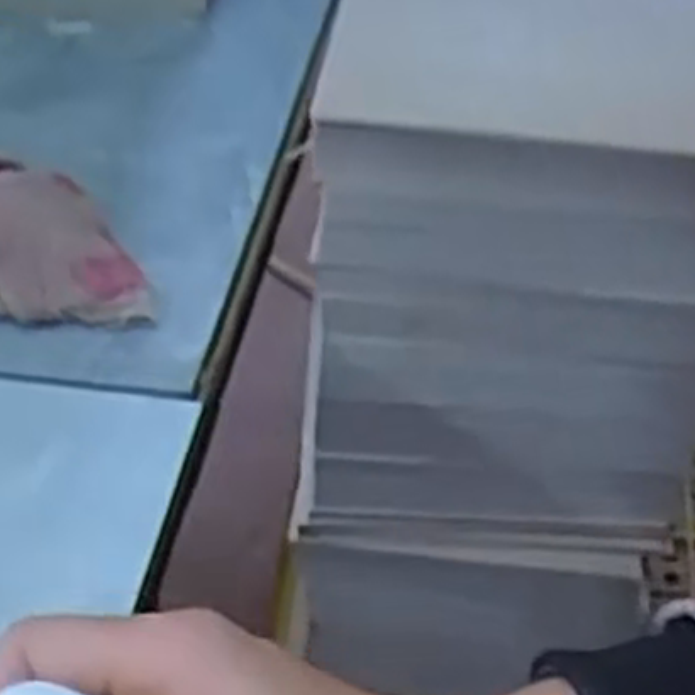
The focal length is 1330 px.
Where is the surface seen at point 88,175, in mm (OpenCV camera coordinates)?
(-124, -82, 650)

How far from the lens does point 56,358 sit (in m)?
0.56

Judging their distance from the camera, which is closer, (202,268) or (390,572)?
(202,268)

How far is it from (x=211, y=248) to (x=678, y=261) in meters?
0.20

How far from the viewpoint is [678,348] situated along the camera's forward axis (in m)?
0.59

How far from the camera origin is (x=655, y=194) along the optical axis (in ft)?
1.72

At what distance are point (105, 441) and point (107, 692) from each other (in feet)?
0.71

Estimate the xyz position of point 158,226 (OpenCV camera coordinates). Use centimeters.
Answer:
(-8.5, -5.4, 60.8)

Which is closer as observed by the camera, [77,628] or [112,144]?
[77,628]

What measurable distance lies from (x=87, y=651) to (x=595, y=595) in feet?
1.44

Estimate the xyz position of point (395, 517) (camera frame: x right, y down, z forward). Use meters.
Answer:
(0.025, 0.089, 0.696)

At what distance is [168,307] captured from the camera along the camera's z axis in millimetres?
569

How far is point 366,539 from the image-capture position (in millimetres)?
707

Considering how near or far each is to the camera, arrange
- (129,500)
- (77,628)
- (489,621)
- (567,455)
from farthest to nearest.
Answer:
(489,621), (567,455), (129,500), (77,628)

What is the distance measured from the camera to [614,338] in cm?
59.5

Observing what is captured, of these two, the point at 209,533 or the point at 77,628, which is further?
the point at 209,533

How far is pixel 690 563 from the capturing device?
95.8cm

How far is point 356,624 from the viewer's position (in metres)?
0.75

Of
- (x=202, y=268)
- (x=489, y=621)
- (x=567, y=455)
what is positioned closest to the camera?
(x=202, y=268)

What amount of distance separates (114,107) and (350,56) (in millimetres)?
222

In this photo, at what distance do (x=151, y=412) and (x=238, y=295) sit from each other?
78 mm

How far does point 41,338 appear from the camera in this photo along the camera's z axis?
0.56 m

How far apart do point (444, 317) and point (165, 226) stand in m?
0.13
